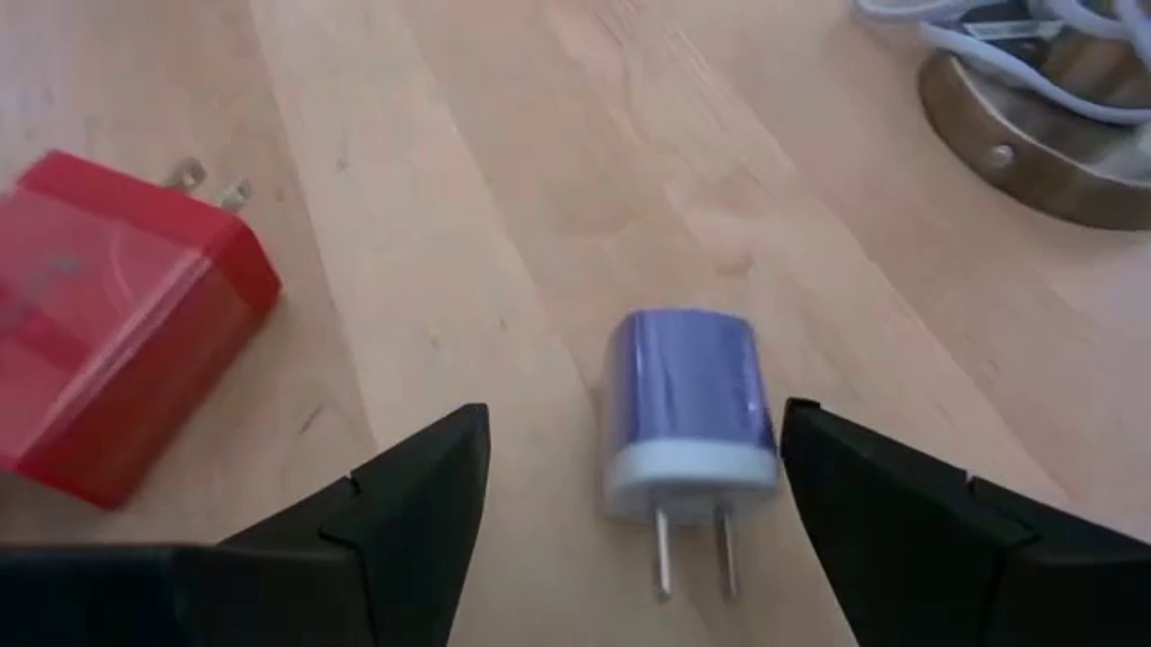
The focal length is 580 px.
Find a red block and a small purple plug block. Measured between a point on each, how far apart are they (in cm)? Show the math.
Red block: at (110, 342), depth ≈ 9.8 cm
Small purple plug block: at (693, 412), depth ≈ 10.2 cm
Gap across the image ≈ 10.1 cm
Depth gap = 10.2 - 9.8 = 0.4 cm
Total distance = √(gap across the image² + depth gap²) = √(10.1² + 0.4²) = 10.1 cm
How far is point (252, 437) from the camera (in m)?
0.12
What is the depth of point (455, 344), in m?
0.14
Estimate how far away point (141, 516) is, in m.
0.11
